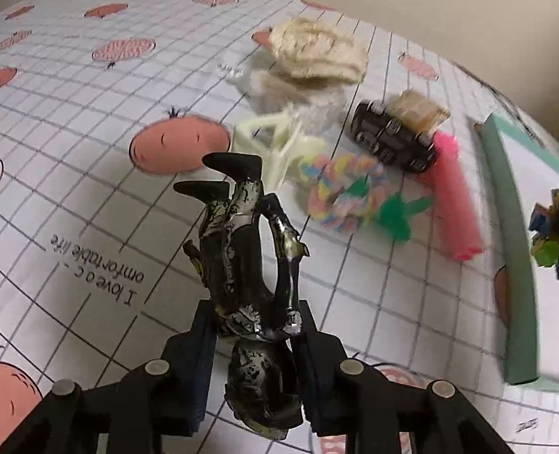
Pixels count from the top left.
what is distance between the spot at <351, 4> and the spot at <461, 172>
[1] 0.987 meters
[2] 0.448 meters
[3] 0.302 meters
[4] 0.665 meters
[2]
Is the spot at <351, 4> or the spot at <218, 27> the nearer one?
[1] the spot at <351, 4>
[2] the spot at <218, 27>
[2]
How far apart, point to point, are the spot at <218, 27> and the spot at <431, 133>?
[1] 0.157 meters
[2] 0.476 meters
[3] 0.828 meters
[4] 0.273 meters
[4]
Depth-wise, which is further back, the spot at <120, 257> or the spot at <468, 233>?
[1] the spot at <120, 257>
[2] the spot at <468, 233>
[2]
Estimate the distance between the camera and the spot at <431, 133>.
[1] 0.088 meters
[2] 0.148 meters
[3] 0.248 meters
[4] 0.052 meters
[3]
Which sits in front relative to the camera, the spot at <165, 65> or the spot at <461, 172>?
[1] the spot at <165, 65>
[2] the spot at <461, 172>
[2]
